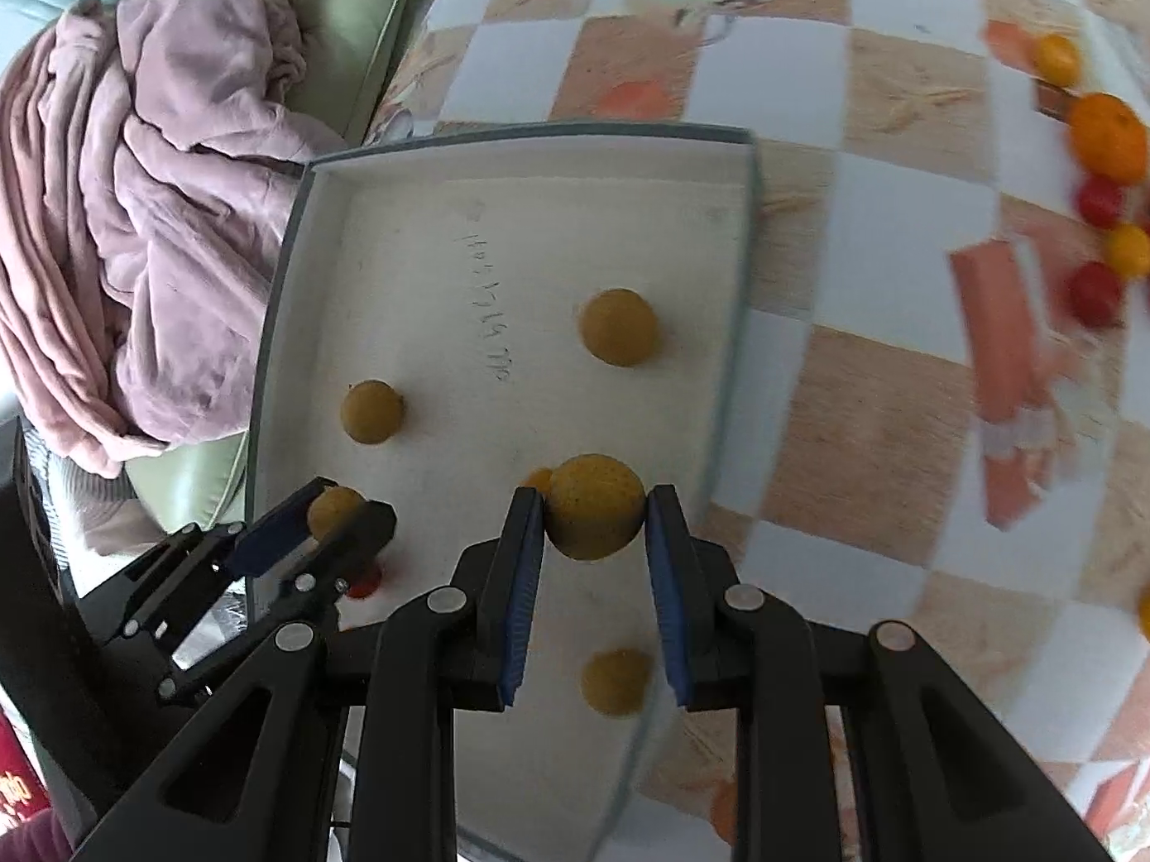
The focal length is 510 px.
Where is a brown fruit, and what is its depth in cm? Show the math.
Position in the image: (620, 328)
Edges: (579, 328), (658, 328)
Size in the image = 658 − 579 = 79 px
True size ≈ 2.5 cm
Depth = focal length × true size / size in the image = 510 × 2.5 / 79 = 16.1 cm
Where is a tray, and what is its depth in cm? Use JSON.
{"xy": [440, 264], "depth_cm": 20.9}
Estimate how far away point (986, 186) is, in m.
0.131
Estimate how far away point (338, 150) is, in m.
0.484
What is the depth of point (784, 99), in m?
0.165
